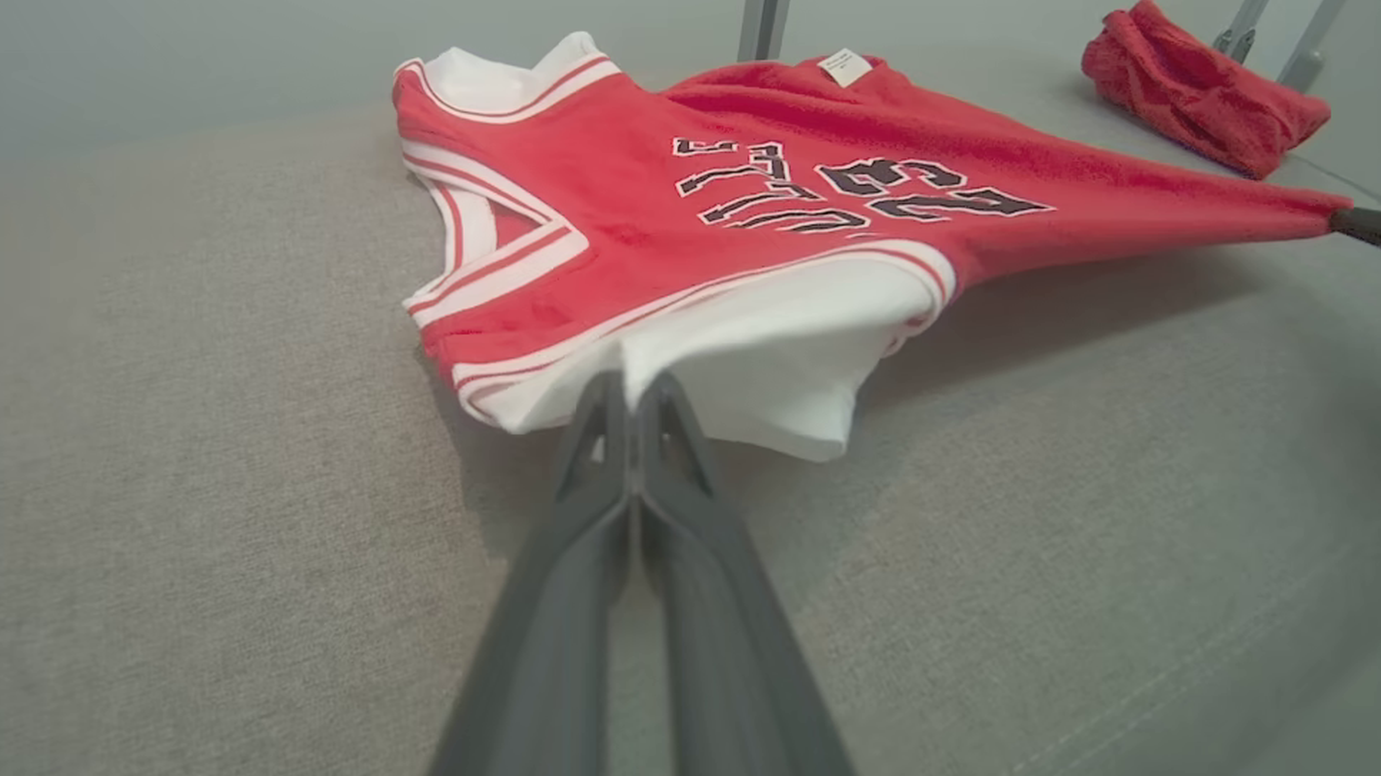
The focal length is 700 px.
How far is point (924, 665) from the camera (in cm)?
20.6
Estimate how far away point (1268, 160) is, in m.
0.426
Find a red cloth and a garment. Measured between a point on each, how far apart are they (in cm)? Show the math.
Red cloth: at (1238, 117), depth ≈ 42.7 cm
Garment: at (731, 227), depth ≈ 29.9 cm
Difference across the image ≈ 34.9 cm
Depth difference = 42.7 - 29.9 = 12.8 cm
Total distance = sqrt(difference across the image^2 + depth difference^2) = sqrt(34.9^2 + 12.8^2) = 37.2 cm
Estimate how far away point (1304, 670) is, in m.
0.214
